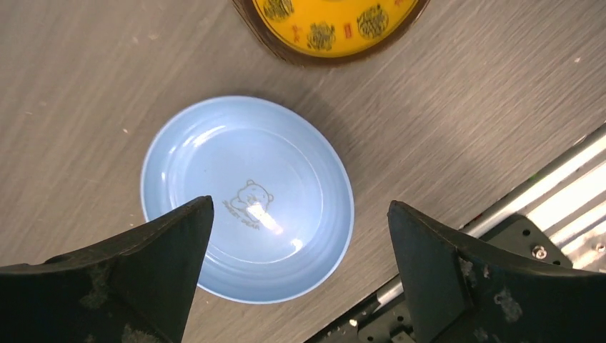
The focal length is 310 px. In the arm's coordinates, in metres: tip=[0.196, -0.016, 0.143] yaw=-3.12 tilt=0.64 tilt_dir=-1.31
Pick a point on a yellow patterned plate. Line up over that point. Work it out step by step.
Yellow patterned plate: at (314, 31)
Spot straight below the gripper: (326, 156)
Gap right in the image ≈ -0.012 m
Gap up in the image ≈ 0.098 m
Image right, in the arm's axes = (cos(yaw), sin(yaw)) = (cos(-3.12), sin(-3.12)) = (-1.000, -0.022)
Image up, in the arm's axes = (-sin(yaw), cos(yaw)) = (0.022, -1.000)
Move = gap right × image right + gap up × image up = -0.012 × (-1.000, -0.022) + 0.098 × (0.022, -1.000) = (0.014, -0.098) m
Goal = tip + move = (0.196, -0.016) + (0.014, -0.098) = (0.210, -0.114) m
Distance to move = √(0.014² + (-0.098)²) = 0.099 m
Lined up already (within 0.02 m)? 0.099 ≥ 0.02, so no
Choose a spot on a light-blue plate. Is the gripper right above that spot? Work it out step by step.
Light-blue plate: at (239, 151)
Spot straight below the gripper: (326, 156)
Gap right in the image ≈ -0.082 m
Gap up in the image ≈ -0.002 m
Image right, in the arm's axes = (cos(yaw), sin(yaw)) = (cos(-3.12), sin(-3.12)) = (-1.000, -0.022)
Image up, in the arm's axes = (-sin(yaw), cos(yaw)) = (0.022, -1.000)
Move = gap right × image right + gap up × image up = -0.082 × (-1.000, -0.022) + (-0.002) × (0.022, -1.000) = (0.082, 0.004) m
Goal = tip + move = (0.196, -0.016) + (0.082, 0.004) = (0.278, -0.012) m
Distance to move = √(0.082² + 0.004²) = 0.082 m
Lined up (within 0.02 m)? 0.082 ≥ 0.02, so no
